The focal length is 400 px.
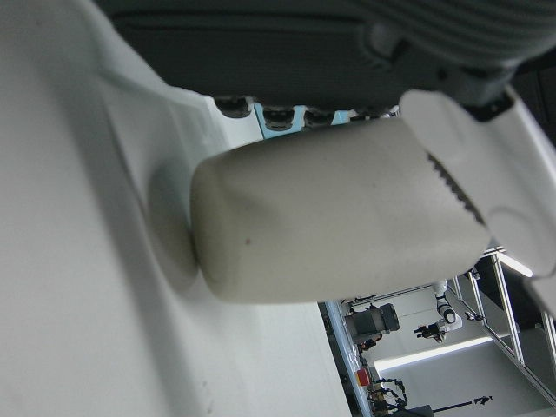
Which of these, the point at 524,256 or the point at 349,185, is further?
the point at 349,185

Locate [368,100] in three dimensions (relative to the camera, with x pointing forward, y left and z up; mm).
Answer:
(102, -23, 27)

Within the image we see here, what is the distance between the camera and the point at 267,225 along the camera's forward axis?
0.119 metres

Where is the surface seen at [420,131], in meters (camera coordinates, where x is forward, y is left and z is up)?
(0.085, -0.030, 0.016)

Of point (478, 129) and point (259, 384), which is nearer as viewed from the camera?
point (478, 129)

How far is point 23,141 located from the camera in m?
0.087

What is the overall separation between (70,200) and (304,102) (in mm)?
64

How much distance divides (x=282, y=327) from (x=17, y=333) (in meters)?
0.239

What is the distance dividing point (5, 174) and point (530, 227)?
10.4 cm

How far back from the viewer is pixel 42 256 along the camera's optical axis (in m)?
0.082

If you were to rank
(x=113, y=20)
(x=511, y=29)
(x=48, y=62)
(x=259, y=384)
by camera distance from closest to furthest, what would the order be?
1. (x=511, y=29)
2. (x=113, y=20)
3. (x=48, y=62)
4. (x=259, y=384)

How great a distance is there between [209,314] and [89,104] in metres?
0.090

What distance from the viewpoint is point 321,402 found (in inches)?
14.41

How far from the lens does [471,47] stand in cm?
6.2

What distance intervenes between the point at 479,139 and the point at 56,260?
3.58 inches

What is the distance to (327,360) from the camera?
49.1 cm

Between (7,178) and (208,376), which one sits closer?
(7,178)

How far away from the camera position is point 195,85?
0.333ft

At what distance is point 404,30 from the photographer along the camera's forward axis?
66mm

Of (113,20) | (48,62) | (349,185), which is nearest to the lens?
(113,20)

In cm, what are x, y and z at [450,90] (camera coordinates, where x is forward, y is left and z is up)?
(7.1, -3.0, 2.0)

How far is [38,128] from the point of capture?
0.093m

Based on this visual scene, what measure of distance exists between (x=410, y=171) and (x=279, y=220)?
46 millimetres
